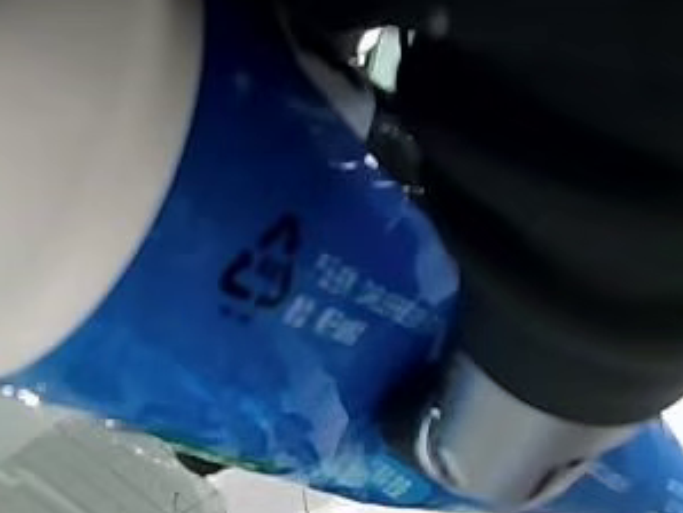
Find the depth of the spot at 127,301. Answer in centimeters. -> I'd estimate 7.3 cm.
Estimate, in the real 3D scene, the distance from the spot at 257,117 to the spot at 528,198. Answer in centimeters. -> That's roughly 2.9 cm.
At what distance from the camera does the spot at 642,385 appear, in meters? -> 0.084 m.
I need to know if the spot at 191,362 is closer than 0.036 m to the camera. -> No
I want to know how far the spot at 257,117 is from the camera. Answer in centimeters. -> About 7.7 cm.
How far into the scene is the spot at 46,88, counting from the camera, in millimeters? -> Roughly 67 mm from the viewpoint.
